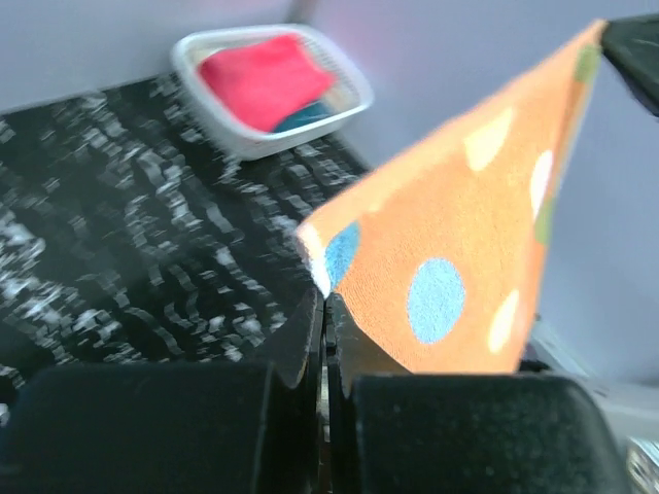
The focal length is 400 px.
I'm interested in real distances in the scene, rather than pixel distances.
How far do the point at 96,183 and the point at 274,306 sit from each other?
1.002ft

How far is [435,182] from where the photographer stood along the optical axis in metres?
0.196

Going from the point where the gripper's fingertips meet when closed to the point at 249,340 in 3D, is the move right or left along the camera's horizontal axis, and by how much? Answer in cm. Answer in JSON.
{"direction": "left", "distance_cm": 10.9}

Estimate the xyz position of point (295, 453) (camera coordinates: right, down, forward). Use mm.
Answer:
(-5, 29, 58)

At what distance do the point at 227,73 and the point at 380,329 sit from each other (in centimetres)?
64.5

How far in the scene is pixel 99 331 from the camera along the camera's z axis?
472 millimetres

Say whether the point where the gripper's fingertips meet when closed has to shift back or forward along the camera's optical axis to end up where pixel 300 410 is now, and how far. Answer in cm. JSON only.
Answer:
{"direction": "back", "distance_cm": 10.2}

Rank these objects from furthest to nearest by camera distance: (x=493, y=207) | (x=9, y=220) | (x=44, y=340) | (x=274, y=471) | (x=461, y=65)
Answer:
(x=461, y=65), (x=9, y=220), (x=44, y=340), (x=493, y=207), (x=274, y=471)

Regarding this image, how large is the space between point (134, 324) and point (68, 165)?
25.3cm

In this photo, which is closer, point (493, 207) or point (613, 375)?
point (493, 207)

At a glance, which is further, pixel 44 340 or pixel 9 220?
pixel 9 220

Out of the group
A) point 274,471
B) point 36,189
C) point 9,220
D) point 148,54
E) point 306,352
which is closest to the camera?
point 274,471

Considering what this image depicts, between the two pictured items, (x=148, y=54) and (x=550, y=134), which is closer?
(x=550, y=134)

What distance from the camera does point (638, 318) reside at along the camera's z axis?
28.43 inches

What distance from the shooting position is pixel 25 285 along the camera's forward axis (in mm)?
462

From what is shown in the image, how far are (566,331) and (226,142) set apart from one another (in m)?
0.769

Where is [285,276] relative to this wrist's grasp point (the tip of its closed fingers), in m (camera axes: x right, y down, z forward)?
(-0.068, 0.020, 0.475)

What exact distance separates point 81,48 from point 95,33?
0.029 metres

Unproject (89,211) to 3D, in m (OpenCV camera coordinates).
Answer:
(-0.327, -0.053, 0.538)

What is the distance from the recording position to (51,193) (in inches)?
20.75

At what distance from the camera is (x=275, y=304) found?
23.35 inches

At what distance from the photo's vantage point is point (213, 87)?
2.184 feet

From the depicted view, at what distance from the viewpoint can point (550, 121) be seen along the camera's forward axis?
23.8 cm

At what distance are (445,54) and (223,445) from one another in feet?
2.629

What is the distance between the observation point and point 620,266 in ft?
2.295

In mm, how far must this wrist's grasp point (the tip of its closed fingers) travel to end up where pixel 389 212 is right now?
55

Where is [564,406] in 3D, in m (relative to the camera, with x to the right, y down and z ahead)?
(0.019, 0.013, 0.032)
